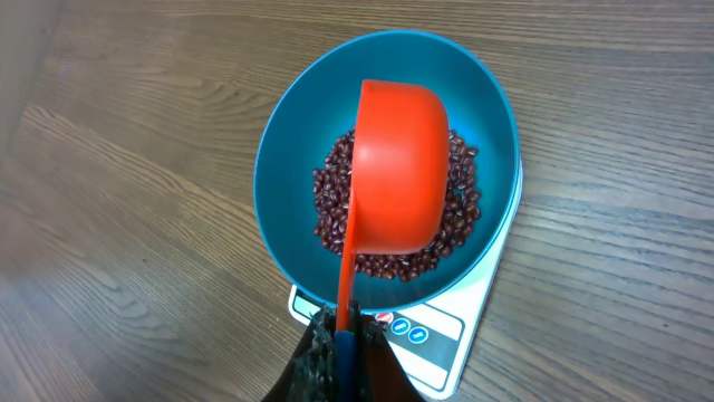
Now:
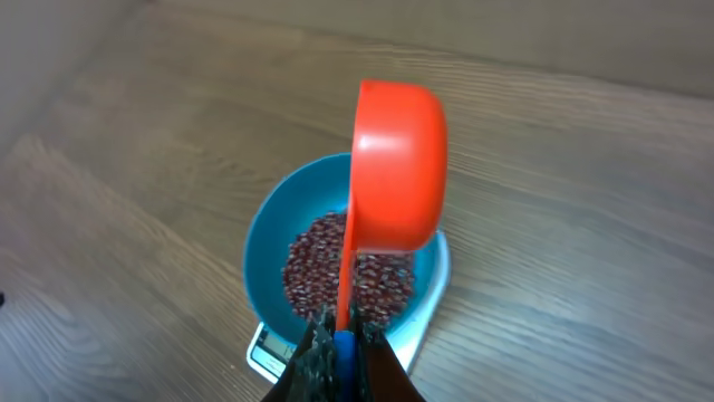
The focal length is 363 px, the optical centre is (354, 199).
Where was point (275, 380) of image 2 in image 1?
hidden
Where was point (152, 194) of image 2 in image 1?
[159, 143]
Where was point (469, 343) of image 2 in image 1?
[560, 266]
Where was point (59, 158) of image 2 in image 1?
[63, 121]
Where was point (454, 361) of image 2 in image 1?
[542, 290]
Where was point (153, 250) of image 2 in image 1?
[173, 204]
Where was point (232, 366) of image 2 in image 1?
[277, 319]
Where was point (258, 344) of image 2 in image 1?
[298, 295]
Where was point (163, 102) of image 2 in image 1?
[147, 34]
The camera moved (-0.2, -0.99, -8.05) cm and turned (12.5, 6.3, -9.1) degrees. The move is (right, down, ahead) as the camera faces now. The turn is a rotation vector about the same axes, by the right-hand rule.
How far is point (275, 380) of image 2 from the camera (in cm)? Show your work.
Same point in image 1: hidden, so can't triangulate
Estimated depth ≈ 34.7 cm
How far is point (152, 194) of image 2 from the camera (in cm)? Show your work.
Same point in image 1: (159, 143)
Lens distortion: small
With the camera's turn undone = (159, 143) rotated by (-12.5, -6.3, 9.1) degrees = (115, 187)
Shift in x = 115 − 152 = -37 px
Pixels from centre = 115 − 354 = -239 px
Depth = (focal length × move right − pixels from centre × move ahead) / shift = (363 × (-0.2) − (-239) × (-8.05)) / (-37) = (-72.6 − 1923.95) / (-37) = -1996.55 / (-37) = 54.0 cm
